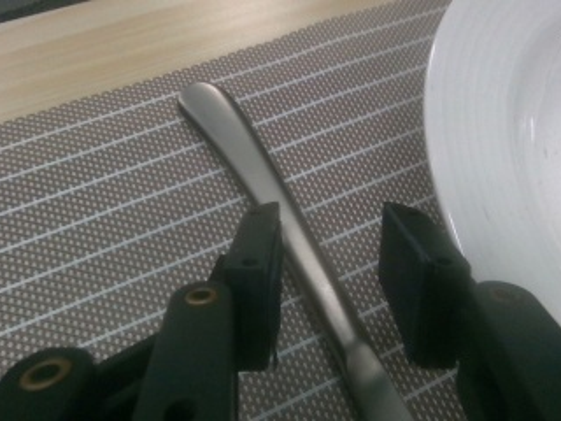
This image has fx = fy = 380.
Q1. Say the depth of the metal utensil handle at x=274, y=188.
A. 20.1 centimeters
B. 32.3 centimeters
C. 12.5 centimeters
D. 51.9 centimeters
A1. C

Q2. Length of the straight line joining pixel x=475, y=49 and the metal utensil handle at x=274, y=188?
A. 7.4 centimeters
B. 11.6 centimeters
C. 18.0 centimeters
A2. A

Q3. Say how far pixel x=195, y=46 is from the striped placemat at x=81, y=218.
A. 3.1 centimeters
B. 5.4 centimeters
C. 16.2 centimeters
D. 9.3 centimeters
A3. D

